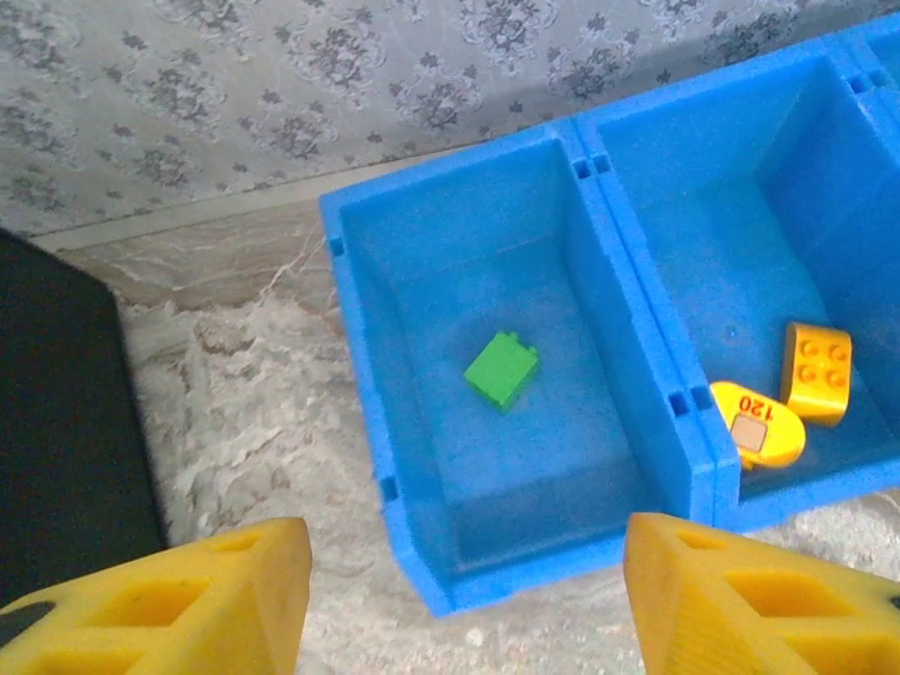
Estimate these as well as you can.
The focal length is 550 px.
Best lateral move for the gripper to line up with the green studded plastic brick at (504, 366): right.
The gripper lines up with the orange-yellow brick at (817, 352) by moving to the right.
